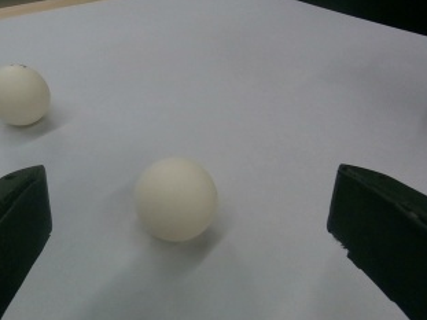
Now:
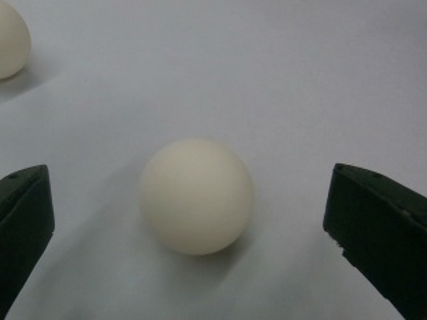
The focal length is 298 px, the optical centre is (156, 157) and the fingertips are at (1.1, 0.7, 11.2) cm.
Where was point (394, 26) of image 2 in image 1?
[337, 76]
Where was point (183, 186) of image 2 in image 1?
[163, 188]
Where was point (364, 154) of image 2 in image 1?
[311, 173]
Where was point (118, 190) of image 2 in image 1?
[116, 204]
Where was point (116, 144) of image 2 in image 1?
[114, 170]
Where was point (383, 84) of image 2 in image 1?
[328, 120]
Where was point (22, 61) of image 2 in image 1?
[43, 111]
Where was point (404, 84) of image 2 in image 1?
[345, 120]
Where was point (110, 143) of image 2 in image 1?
[110, 170]
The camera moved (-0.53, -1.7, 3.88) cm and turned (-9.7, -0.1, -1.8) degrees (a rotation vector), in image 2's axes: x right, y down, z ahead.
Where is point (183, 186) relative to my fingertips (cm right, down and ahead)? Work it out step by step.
In image 1: (163, 188)
Lens distortion: small
Corrected for the turn = (163, 188) rotated by (9.7, 0.1, 1.8) degrees = (163, 138)
Disparity in y = 138 - 186 = -48 px
Pixels from centre = 138 - 157 = -19 px
Depth = (focal length * move down - pixels from centre * move ahead) / disparity = (298 * (-1.7) - (-19) * 3.88) / (-48) = (-506.6 - (-73.72)) / (-48) = -432.88 / (-48) = 9.0 cm
Right of the camera = (x - centre x) * depth / focal length = (183 - 156) * 9.0 / 298 = 0.8 cm
Down from the camera = (y - centre y) * depth / focal length = (186 - 157) * 9.0 / 298 = 0.9 cm
Offset = (right, down, depth) - fingertips = (0.8, 0.9, 9.0) - (1.1, 0.7, 11.2) = (-0.3, 0.2, -2.2) cm
Would closing now pinch that exact spot? yes
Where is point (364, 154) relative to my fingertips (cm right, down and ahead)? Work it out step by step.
In image 1: (311, 173)
Lens distortion: small
Corrected for the turn = (311, 173) rotated by (9.7, 0.1, 1.8) degrees = (312, 127)
Disparity in x = 312 - 364 = -52 px
Pixels from centre = 312 - 156 = 156 px
Depth = (focal length * move right - pixels from centre * move ahead) / disparity = (298 * (-0.53) - 156 * 3.88) / (-52) = (-157.94 - 605.28) / (-52) = -763.22 / (-52) = 14.7 cm
Right of the camera = (x - centre x) * depth / focal length = (364 - 156) * 14.7 / 298 = 10.3 cm
Down from the camera = (y - centre y) * depth / focal length = (154 - 157) * 14.7 / 298 = -0.1 cm
Offset = (right, down, depth) - fingertips = (10.3, -0.1, 14.7) - (1.1, 0.7, 11.2) = (9.2, -0.8, 3.5) cm
Would closing now pinch that exact spot? no
